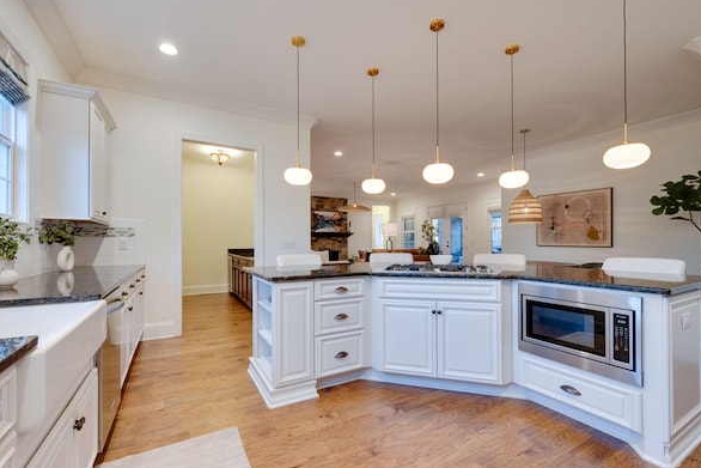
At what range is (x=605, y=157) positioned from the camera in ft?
7.59

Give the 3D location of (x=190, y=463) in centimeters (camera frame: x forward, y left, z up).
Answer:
(157, 81, -116)

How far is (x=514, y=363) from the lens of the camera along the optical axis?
2203 mm

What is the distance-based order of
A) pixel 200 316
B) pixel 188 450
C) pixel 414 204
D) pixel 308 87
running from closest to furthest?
pixel 188 450, pixel 308 87, pixel 200 316, pixel 414 204

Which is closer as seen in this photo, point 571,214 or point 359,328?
point 359,328

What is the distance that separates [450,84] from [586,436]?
10.5ft

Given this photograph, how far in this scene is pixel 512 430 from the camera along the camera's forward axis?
6.03 ft

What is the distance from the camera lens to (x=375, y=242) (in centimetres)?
1167

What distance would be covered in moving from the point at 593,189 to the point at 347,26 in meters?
4.66

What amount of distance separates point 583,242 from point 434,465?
4.92m

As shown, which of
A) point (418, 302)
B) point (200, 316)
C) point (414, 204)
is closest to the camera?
point (418, 302)

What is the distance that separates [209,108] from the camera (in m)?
3.77

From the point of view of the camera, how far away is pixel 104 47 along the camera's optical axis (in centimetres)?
283

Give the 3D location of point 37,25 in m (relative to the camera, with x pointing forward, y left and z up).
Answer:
(2.42, 2.33, 1.55)

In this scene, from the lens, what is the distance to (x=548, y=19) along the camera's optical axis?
7.92 ft

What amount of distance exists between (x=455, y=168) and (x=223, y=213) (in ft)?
16.9

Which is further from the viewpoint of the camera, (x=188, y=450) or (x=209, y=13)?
(x=209, y=13)

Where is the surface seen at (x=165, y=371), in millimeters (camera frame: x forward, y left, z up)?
(2643, 1559, -1163)

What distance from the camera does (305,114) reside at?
418 centimetres

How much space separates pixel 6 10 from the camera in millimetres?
2013

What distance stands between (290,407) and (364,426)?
1.76 feet

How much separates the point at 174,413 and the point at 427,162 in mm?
5968
